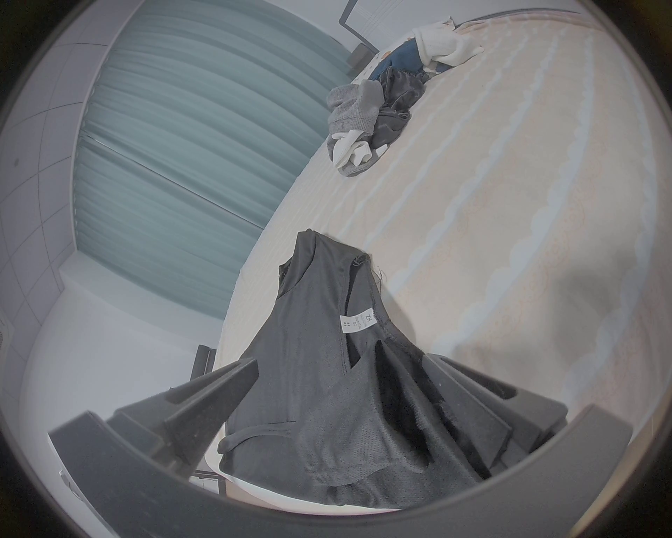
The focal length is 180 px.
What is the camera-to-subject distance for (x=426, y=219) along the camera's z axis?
0.169 meters

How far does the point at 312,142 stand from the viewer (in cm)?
132.1

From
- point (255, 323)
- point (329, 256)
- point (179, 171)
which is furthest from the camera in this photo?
point (179, 171)

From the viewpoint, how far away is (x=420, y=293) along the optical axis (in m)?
0.145

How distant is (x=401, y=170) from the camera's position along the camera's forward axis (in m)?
0.234

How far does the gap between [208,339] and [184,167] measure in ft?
6.796

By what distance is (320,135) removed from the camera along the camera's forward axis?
129.8 centimetres

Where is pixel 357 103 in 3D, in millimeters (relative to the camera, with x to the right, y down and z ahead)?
(39, -299, 257)

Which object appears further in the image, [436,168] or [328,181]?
[328,181]

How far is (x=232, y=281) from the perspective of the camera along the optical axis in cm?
200.8

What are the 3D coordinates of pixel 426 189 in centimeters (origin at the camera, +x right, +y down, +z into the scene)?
(10.4, -9.0, 18.3)

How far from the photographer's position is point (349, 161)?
0.343 meters

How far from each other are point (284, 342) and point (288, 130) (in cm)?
158.1

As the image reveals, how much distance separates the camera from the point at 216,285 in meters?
1.984

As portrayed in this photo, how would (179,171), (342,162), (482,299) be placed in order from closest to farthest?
(482,299), (342,162), (179,171)

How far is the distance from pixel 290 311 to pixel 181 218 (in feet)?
6.137

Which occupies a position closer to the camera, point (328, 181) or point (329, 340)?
point (329, 340)

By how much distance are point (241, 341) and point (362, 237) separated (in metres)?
0.534

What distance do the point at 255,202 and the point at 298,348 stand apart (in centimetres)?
161.1

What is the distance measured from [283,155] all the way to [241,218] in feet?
2.299

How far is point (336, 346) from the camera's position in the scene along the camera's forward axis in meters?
0.191

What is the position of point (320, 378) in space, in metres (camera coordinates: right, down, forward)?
(-0.017, 0.126, 0.189)
